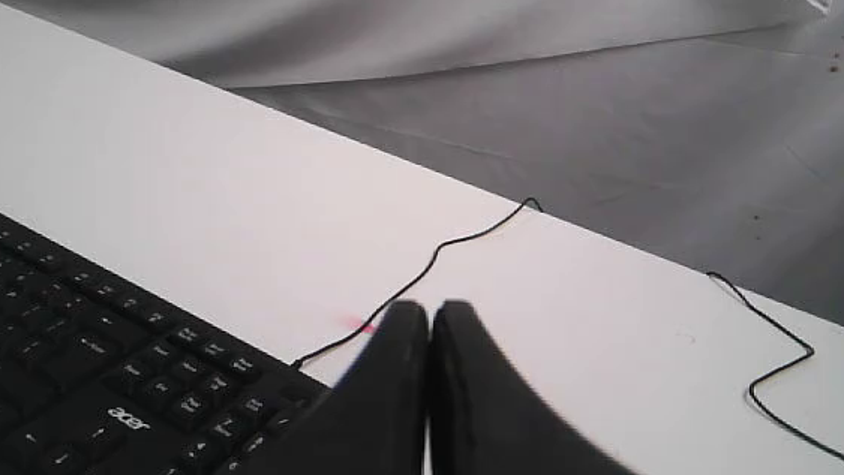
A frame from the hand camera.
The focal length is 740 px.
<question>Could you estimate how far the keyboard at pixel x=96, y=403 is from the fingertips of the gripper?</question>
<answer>28.8 cm.</answer>
